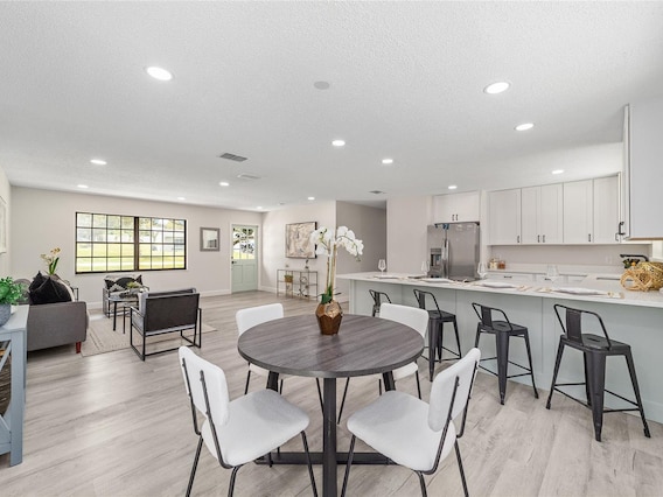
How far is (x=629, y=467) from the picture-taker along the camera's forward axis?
186cm

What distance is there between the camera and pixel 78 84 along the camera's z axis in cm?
222

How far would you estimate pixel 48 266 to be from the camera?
632 cm

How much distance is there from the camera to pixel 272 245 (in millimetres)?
9396

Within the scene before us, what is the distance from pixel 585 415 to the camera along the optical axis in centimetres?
240

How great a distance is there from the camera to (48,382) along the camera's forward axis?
3.11m

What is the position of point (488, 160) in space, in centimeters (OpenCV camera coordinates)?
(198, -111, 398)

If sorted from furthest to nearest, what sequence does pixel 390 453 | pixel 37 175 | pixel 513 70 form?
pixel 37 175 > pixel 513 70 > pixel 390 453

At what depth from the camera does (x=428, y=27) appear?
1627mm

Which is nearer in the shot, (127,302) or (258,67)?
(258,67)

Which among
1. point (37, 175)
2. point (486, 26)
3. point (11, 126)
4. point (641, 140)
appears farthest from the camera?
point (37, 175)

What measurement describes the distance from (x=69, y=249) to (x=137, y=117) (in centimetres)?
548

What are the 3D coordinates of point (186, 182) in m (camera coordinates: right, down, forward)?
(-2.43, -1.10, 5.39)

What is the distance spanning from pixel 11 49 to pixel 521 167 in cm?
503

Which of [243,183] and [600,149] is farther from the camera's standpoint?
[243,183]

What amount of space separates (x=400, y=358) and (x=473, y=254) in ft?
16.5

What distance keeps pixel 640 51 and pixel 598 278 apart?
12.2 feet

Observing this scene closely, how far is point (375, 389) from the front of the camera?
2.90m

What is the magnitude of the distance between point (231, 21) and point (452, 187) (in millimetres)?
4876

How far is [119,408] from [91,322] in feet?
12.3

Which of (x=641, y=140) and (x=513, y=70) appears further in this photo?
(x=641, y=140)

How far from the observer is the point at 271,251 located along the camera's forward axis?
9420mm

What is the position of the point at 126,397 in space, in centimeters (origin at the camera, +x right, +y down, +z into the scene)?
(-178, 130, 281)
